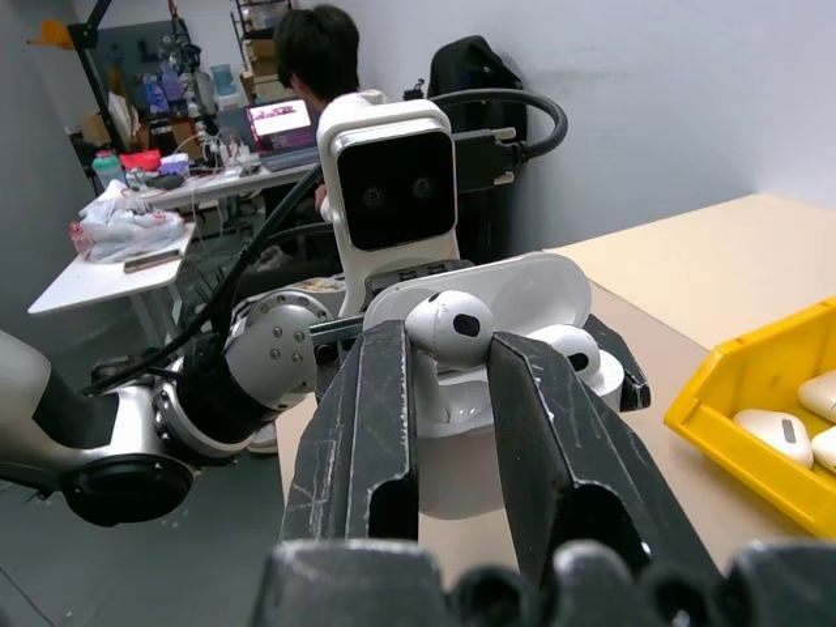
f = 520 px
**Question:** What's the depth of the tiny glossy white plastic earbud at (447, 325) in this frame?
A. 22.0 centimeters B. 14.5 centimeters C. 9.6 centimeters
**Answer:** C

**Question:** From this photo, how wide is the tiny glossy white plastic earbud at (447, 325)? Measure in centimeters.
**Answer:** 1.6 centimeters

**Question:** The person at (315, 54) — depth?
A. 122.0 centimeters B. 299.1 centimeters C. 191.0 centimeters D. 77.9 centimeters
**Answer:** A

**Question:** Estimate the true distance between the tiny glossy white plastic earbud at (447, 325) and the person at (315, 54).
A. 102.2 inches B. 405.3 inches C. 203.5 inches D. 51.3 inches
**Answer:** D

